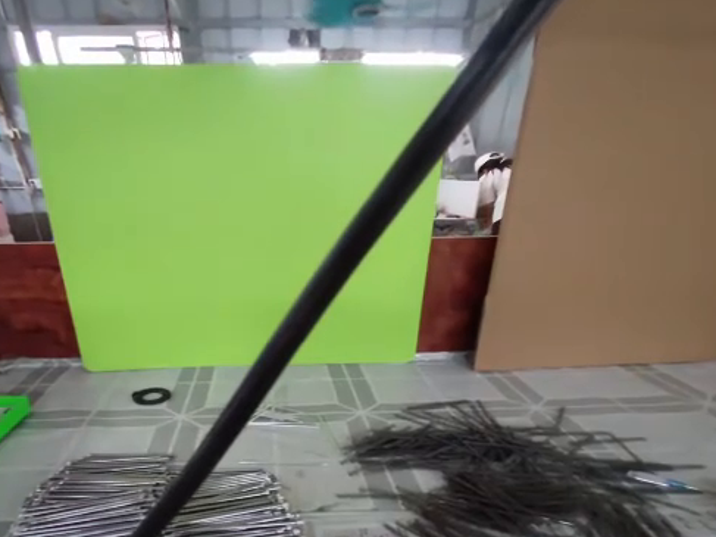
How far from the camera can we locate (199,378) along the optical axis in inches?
29.79

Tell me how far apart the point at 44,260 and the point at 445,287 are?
697 millimetres

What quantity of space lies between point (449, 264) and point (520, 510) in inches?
21.97

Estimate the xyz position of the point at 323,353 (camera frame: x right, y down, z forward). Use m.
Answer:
(-0.064, 0.213, 0.861)

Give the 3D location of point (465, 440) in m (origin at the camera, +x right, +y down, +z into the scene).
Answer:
(0.141, 0.290, 0.568)

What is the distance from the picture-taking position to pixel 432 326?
36.06 inches

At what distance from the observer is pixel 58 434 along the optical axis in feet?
1.748

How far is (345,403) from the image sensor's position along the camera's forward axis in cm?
68.6

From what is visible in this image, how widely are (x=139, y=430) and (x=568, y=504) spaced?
538 mm

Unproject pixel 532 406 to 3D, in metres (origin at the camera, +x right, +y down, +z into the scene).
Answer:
(0.278, 0.290, 0.736)

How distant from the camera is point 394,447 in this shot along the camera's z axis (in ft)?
1.802

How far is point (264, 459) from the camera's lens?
0.514 m

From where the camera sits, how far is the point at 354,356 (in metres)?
0.861

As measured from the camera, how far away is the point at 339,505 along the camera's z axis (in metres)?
0.435

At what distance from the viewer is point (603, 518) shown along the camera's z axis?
0.455 metres
